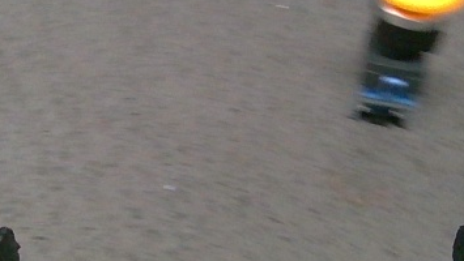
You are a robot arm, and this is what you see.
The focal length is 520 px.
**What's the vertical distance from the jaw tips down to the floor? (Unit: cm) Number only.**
11.4

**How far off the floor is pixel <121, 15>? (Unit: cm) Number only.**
0.0

